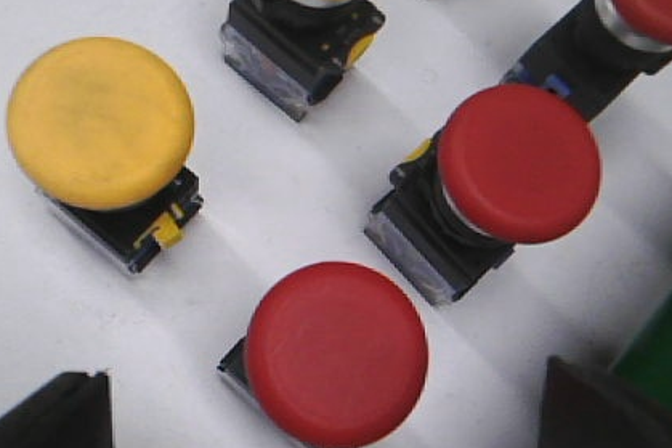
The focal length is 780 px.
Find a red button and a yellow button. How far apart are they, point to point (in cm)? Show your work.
Red button: pixel (334, 350), depth ≈ 16.1 cm
Yellow button: pixel (98, 109), depth ≈ 16.5 cm
Offset in the image plane ≈ 7.0 cm
Depth offset = 16.5 − 16.1 = 0.4 cm
Total distance = √(offset in the image plane² + depth offset²) = √(7.0² + 0.4²) = 7.0 cm
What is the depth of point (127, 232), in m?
0.199
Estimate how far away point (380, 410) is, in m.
0.159
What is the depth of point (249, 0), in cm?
21.8
